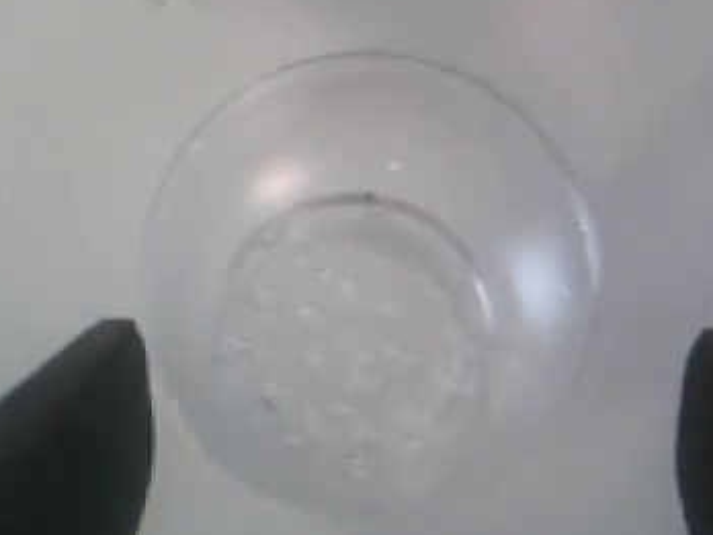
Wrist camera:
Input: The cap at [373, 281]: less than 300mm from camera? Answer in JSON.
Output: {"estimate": true}
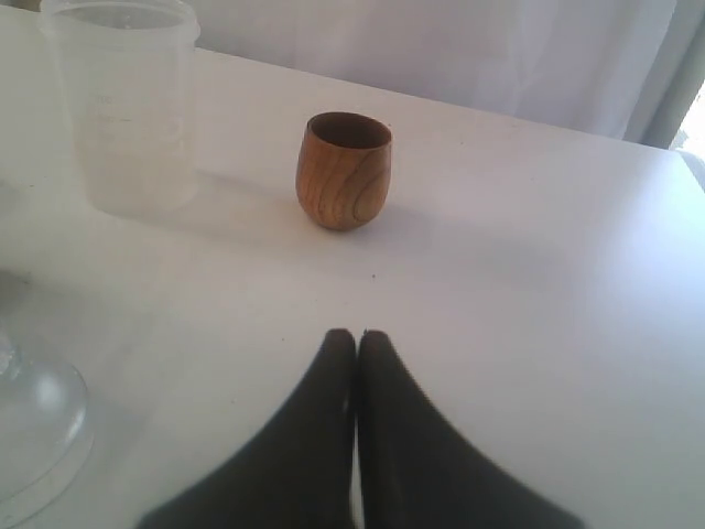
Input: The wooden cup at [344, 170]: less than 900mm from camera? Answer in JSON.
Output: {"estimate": true}
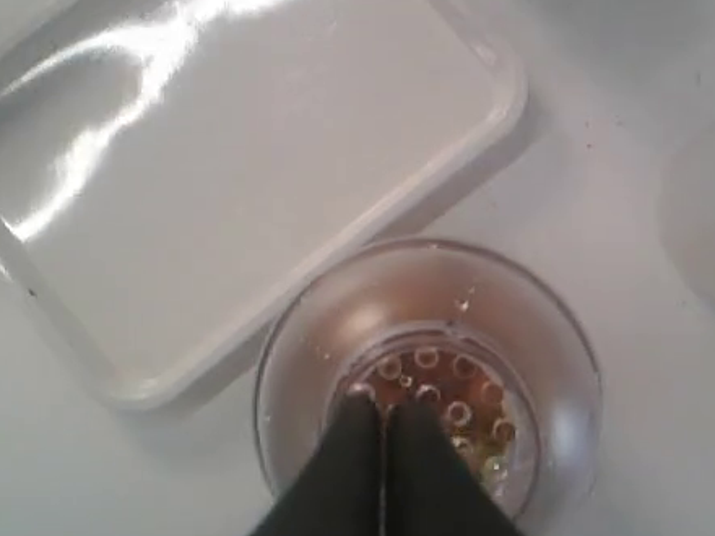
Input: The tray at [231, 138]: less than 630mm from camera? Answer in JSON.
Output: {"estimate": true}
